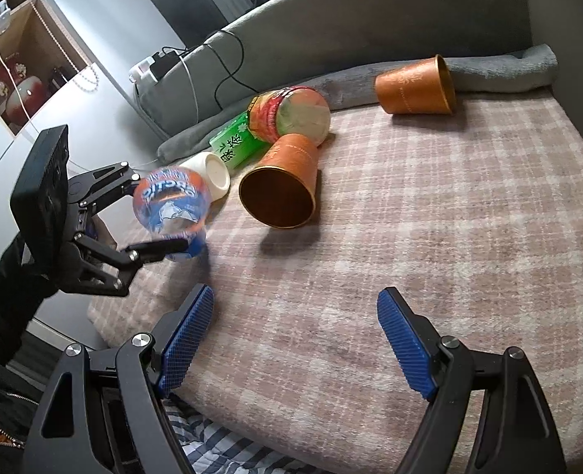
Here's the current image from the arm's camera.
what's the real distance pixel (199, 79) to pixel (178, 65)
(Unit: cm)
Roughly 6.6 cm.
what depth is pixel (154, 320) at
(Unit: cm)
Somewhere near 27.0 cm.
Quick one: depth of pixel (478, 171)? (Unit: cm)
17.4 cm from the camera.
distance from camera to pixel (389, 55)? (Unit: cm)
It's about 27.6 cm away.
Looking at this photo, what's the depth of pixel (178, 65)? (Unit: cm)
The camera is 40.2 cm from pixel (178, 65).
Which sits closer to the camera, pixel (404, 261) or pixel (199, 79), in this frame?
I'd say pixel (404, 261).
Can you estimate how far pixel (389, 55) is from pixel (154, 320)? (Unit: cm)
About 47.4 cm, straight-line.
